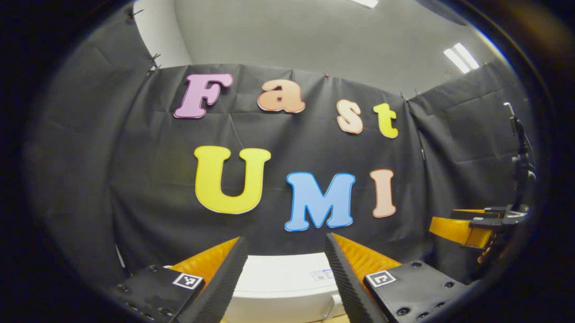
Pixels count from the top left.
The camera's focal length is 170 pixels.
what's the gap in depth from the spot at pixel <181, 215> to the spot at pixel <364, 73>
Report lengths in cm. 135.6 cm
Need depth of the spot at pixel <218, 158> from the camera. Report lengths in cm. 73.5 cm
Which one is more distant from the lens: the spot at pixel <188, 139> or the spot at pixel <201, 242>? the spot at pixel <188, 139>
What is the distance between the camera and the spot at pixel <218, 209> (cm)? 67.1 cm
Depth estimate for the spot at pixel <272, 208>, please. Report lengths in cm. 73.3 cm
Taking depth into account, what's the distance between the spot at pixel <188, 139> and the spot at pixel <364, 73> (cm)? 242.2 cm
